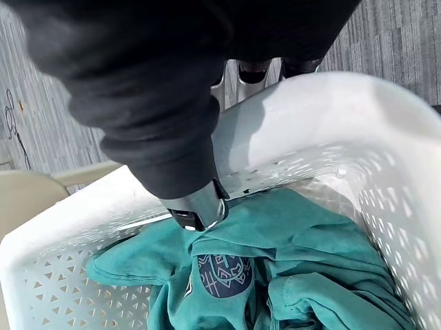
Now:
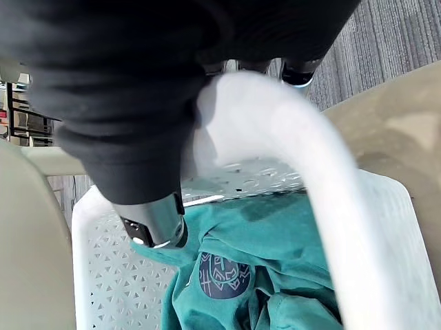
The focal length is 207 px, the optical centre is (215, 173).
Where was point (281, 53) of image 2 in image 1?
on the gripper
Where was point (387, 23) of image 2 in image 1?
hidden
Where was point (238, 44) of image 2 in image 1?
on the gripper
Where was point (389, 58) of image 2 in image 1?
hidden
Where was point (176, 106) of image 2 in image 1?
on the gripper
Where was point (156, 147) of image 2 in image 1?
on the gripper
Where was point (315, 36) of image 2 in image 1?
on the gripper
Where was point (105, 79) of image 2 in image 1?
on the gripper
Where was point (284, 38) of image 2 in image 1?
on the gripper
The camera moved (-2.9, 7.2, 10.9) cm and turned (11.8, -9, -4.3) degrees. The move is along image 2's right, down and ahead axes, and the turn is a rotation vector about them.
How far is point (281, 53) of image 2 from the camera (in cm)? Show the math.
In image 1: it moves with the camera, so can't triangulate
Estimated depth ~ 6.8 cm
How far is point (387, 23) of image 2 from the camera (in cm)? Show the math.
In image 1: hidden, so can't triangulate
Estimated depth ~ 50.0 cm
